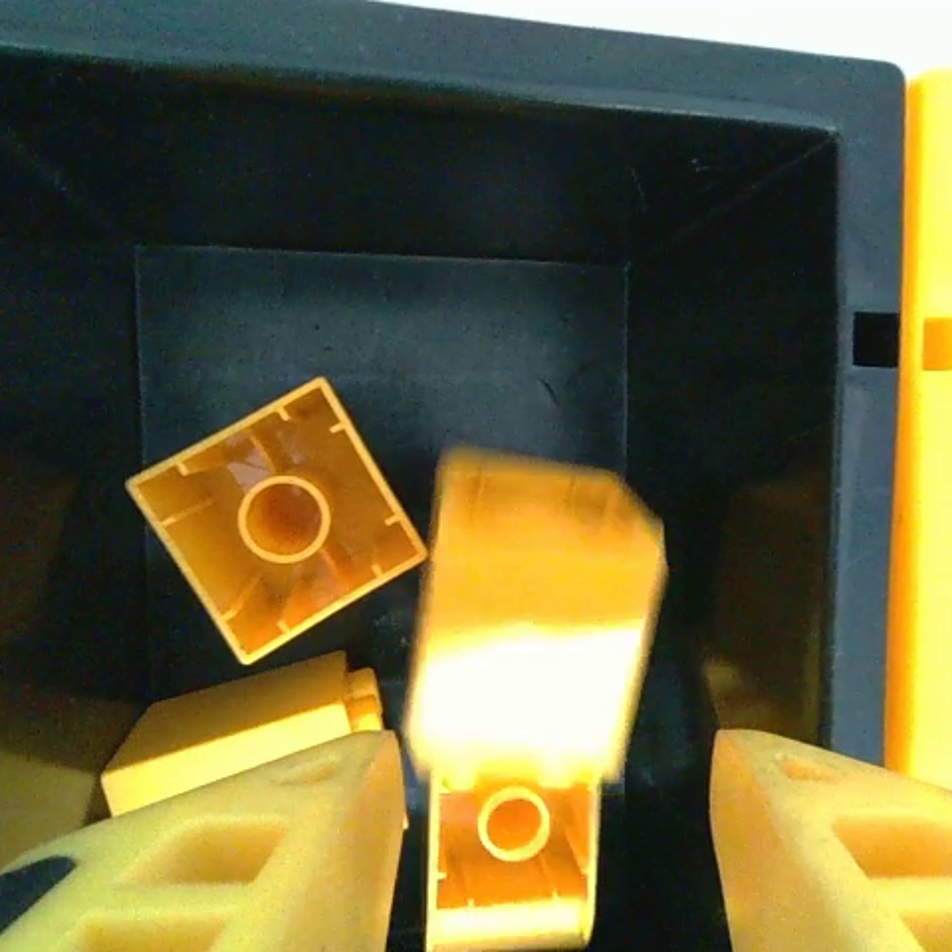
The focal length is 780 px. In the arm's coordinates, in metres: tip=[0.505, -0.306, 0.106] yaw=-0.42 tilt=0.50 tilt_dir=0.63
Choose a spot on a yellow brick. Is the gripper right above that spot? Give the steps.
Yellow brick: pixel (526, 617)
Going straight down, the gripper lands at: (506, 702)
Offset right in the image ≈ 0.002 m
Offset up in the image ≈ 0.014 m
Image right, in the arm's axes = (cos(yaw), sin(yaw)) = (cos(-0.42), sin(-0.42)) = (0.913, -0.408)
Image up, in the arm's axes = (-sin(yaw), cos(yaw)) = (0.408, 0.913)
Move = offset right × image right + offset up × image up = 0.002 × (0.913, -0.408) + 0.014 × (0.408, 0.913) = (0.008, 0.012) m
Goal = tip + move = (0.505, -0.306) + (0.008, 0.012) = (0.513, -0.294) m
Distance to move = √(0.008² + 0.012²) = 0.014 m
Lined up (within 0.02 m)? 0.014 < 0.02, so yes
